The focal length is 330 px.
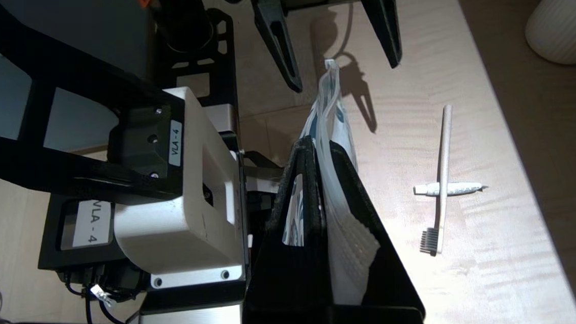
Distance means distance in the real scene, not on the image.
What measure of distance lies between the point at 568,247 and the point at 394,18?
28.4 cm

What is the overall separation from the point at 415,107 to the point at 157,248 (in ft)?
1.083

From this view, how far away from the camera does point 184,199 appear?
0.876ft

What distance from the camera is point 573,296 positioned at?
310 millimetres

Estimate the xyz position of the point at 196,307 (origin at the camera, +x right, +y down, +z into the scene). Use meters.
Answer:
(-0.120, 0.191, 0.435)

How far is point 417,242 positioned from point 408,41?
0.869ft

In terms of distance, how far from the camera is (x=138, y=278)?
47.3 centimetres

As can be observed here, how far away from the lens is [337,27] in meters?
0.469

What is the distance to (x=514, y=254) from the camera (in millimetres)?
330

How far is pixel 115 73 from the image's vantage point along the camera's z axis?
248mm

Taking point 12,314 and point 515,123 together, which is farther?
point 12,314

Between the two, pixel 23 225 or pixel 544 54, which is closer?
pixel 544 54

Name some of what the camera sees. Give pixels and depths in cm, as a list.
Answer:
- small white toothpaste tube (457, 189): 35.1 cm
- pale wood-grain counter (471, 260): 33.3 cm

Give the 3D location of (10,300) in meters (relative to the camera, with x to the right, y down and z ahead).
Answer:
(-0.983, 0.493, 1.171)

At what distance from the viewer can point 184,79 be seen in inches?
23.50

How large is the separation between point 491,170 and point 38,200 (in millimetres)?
1556

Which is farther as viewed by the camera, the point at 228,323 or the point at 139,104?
the point at 228,323

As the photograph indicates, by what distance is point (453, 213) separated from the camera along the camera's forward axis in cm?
35.3
